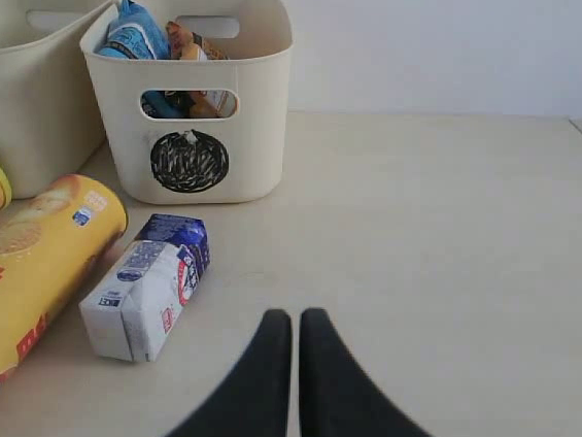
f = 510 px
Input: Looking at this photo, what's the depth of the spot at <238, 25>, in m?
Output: ~0.606m
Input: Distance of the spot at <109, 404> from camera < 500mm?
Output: yes
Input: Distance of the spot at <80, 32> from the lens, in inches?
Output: ~18.7in
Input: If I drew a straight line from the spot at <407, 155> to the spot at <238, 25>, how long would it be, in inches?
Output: ~10.0in
